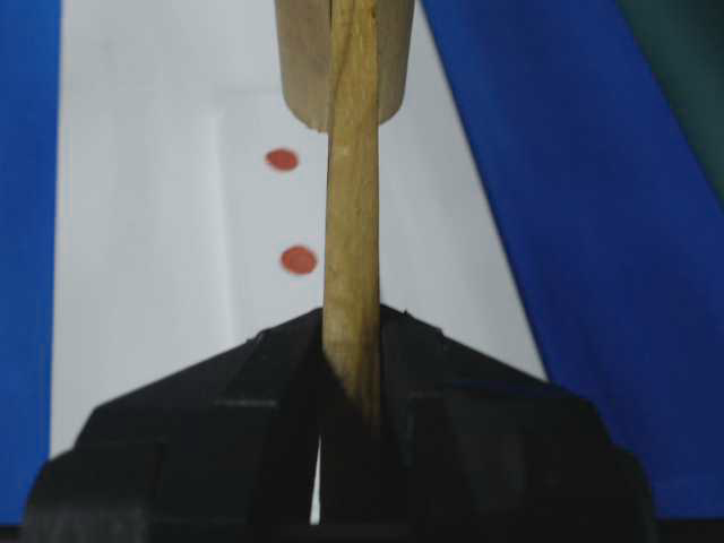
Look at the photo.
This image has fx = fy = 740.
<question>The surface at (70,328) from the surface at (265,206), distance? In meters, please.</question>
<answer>0.109 meters.</answer>
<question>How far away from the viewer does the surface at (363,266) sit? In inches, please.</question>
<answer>5.3 inches.</answer>
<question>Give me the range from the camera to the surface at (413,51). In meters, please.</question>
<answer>0.463 meters.</answer>
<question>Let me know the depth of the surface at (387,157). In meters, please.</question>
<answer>0.414 meters.</answer>
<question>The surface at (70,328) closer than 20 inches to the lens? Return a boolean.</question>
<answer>True</answer>
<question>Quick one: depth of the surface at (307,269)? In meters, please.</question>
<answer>0.352 meters.</answer>
